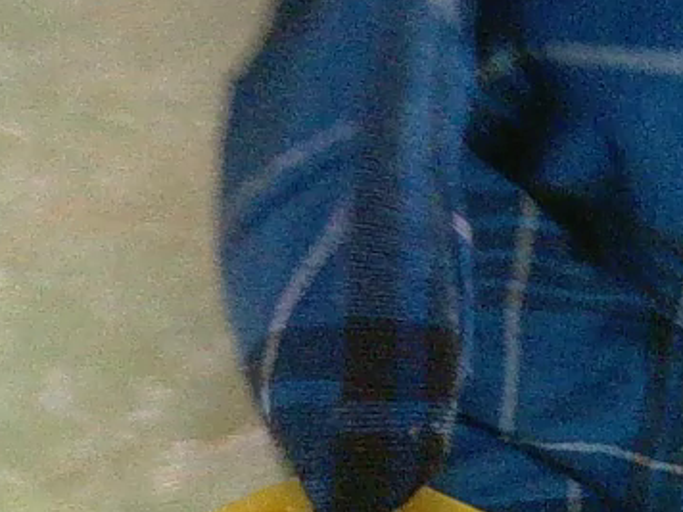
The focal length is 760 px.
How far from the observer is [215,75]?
238mm

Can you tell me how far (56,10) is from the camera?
231 mm

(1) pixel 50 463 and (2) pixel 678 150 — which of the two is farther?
(1) pixel 50 463

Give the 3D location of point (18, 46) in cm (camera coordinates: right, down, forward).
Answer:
(-10.1, -6.5, 23.1)

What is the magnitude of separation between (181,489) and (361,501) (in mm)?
182

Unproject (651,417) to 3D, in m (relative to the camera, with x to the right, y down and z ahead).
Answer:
(0.088, 0.046, 0.214)

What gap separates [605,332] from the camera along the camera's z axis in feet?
0.700

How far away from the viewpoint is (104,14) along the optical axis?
0.764 ft

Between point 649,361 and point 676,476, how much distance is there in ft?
0.113

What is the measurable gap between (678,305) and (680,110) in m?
0.046

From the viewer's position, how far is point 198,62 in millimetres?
237

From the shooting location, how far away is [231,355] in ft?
0.803

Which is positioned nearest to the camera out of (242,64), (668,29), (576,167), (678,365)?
(668,29)

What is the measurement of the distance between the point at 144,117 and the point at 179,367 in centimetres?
8.0

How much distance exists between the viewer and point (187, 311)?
0.242 meters

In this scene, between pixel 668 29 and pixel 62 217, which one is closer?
pixel 668 29

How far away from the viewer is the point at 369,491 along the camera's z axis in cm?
8.2

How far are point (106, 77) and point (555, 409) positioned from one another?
6.67 inches

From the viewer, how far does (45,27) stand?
0.759ft

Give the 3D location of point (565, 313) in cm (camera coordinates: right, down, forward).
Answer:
(6.3, 1.6, 21.3)

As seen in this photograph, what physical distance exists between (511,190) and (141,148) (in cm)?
11.5

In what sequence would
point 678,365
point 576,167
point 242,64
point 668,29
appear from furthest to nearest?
point 242,64 → point 678,365 → point 576,167 → point 668,29

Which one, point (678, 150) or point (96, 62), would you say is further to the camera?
point (96, 62)
